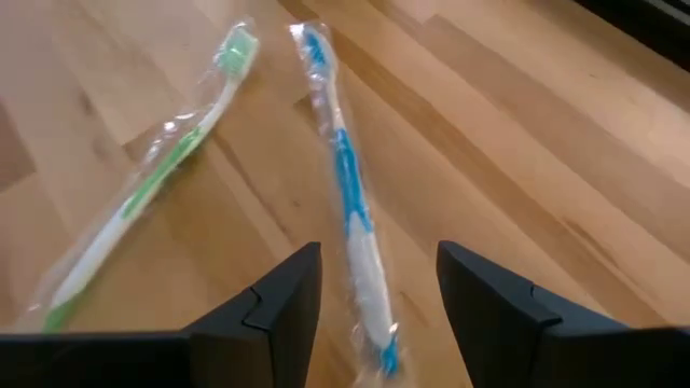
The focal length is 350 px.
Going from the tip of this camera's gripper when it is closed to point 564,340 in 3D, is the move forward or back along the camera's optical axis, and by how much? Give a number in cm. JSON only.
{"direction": "back", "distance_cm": 5.7}

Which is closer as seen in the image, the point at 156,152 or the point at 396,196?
the point at 396,196

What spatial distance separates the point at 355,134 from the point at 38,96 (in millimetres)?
202

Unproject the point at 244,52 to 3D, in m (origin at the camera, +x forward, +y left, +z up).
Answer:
(0.215, 0.067, 0.088)

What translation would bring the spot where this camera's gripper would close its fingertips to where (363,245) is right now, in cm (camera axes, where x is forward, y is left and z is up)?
(4.9, 0.5, -0.5)

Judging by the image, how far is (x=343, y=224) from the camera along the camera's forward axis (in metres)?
0.168

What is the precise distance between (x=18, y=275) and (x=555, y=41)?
0.314 meters

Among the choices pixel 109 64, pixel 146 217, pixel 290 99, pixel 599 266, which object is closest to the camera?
pixel 599 266

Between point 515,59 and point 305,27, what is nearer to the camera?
point 515,59

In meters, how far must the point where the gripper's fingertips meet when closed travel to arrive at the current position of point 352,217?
0.055

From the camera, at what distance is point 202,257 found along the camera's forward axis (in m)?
0.168

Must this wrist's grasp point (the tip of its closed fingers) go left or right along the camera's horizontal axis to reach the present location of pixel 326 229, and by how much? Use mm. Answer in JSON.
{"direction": "left", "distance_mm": 23}

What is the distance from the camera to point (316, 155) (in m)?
0.184

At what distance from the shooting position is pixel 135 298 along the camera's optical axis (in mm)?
163

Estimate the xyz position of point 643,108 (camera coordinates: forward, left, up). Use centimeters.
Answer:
(18.0, -15.2, 4.4)

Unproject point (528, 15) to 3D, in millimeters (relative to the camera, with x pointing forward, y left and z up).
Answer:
(209, -107, 108)

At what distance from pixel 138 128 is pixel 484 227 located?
197 mm

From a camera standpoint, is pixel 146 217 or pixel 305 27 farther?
pixel 305 27

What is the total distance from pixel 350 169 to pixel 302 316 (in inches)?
4.04

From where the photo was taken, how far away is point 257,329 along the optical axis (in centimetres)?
5.7

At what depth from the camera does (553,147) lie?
17.6 centimetres

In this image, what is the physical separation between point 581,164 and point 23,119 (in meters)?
0.317

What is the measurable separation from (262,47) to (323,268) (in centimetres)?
14.3

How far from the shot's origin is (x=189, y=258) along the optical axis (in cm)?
16.8

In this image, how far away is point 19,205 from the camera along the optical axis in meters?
0.186

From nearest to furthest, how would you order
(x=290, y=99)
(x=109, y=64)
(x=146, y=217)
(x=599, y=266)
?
1. (x=599, y=266)
2. (x=146, y=217)
3. (x=290, y=99)
4. (x=109, y=64)

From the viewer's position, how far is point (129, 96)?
209mm
